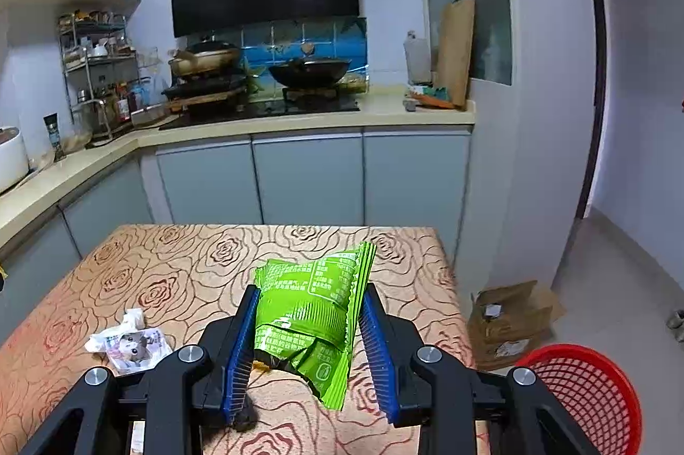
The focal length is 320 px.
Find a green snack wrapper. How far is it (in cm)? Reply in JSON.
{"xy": [308, 305], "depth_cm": 10.0}
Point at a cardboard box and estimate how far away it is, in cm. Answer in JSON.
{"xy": [529, 307], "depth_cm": 86.9}
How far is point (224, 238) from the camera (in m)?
0.56
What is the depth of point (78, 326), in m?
0.36
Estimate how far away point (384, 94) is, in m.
1.33
